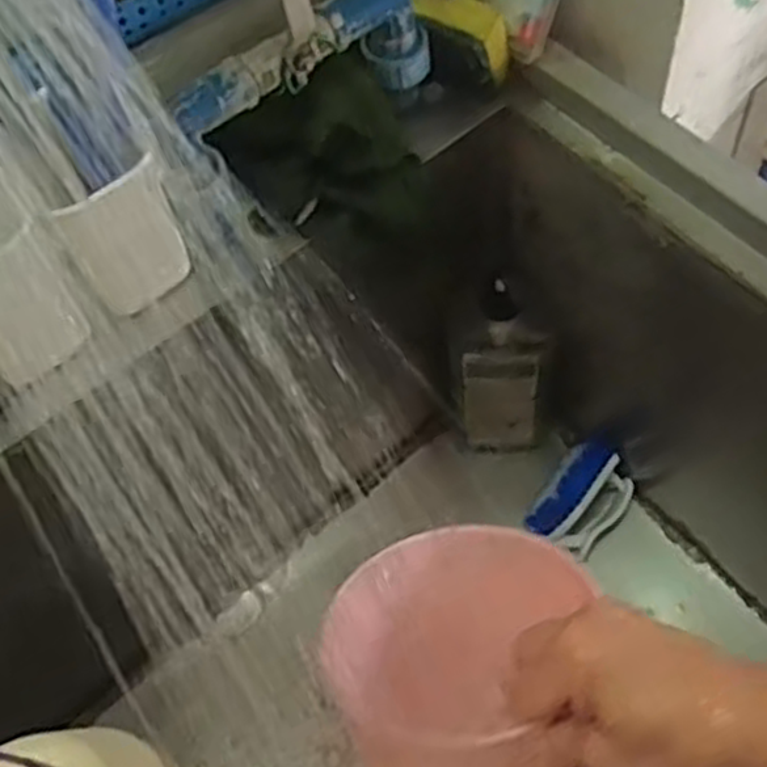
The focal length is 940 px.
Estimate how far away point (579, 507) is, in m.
0.846
